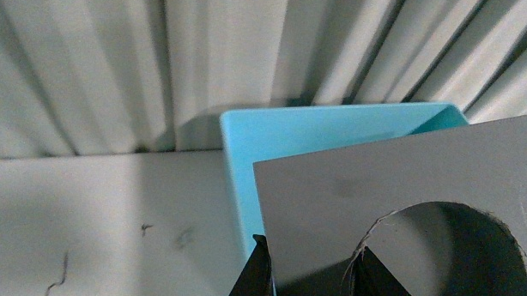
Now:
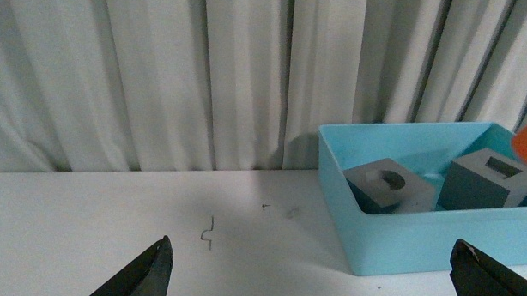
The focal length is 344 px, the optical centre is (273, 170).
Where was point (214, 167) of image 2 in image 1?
[73, 151]
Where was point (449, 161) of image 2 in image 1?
hidden
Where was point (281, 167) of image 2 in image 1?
[175, 149]
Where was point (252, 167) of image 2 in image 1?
[133, 150]
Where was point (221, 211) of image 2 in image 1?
[79, 242]
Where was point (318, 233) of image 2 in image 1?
[216, 275]
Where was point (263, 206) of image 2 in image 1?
[144, 227]
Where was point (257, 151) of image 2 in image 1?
[136, 131]
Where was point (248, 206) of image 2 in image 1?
[121, 229]
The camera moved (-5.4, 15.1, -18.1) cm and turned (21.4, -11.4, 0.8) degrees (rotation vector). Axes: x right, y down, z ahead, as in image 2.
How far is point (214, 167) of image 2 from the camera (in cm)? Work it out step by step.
Same point in image 1: (73, 151)
Lens distortion: small
Corrected for the turn = (73, 151) rotated by (-21.4, 11.4, -0.8) degrees = (150, 282)
Parallax in y = 282 − 167 = 115 px
Pixels from centre = 282 − 170 = 112 px
Depth = (focal length × move down − pixels from centre × move ahead) / parallax = (344 × 15.1 − 112 × (-18.1)) / 115 = (5194.4 − (-2027.2)) / 115 = 7221.6 / 115 = 62.8 cm
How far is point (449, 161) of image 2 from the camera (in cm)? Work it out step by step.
Same point in image 1: hidden, so can't triangulate
Depth ≈ 60.9 cm
